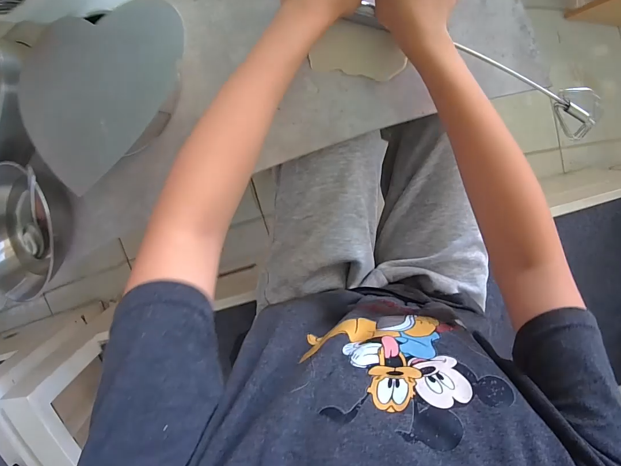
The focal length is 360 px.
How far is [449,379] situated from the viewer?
0.201m

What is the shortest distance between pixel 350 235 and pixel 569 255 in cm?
46.2

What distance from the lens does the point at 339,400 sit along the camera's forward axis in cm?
19.2

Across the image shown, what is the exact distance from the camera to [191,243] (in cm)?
21.6

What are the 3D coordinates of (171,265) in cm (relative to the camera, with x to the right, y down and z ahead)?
(-8.6, 1.9, 20.7)

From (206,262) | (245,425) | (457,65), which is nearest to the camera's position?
(245,425)

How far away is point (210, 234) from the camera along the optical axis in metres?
0.229

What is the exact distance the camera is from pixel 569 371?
0.166 metres

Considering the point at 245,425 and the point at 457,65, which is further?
the point at 457,65

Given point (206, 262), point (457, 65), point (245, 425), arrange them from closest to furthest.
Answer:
point (245, 425) < point (206, 262) < point (457, 65)

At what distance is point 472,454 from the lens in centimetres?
14.8

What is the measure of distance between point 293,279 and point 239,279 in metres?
0.388

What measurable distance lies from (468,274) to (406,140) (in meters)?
0.194

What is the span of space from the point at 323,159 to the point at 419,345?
211 millimetres

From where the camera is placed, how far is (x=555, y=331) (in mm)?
185

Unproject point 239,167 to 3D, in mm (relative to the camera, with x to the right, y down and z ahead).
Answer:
(-51, -48, 248)

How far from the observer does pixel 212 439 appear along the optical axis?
164 mm

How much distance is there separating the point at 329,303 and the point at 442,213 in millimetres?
188

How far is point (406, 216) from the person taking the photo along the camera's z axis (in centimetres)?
44.7

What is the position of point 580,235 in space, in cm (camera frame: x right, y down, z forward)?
(50.8, -1.1, 52.9)

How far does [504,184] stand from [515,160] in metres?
0.023
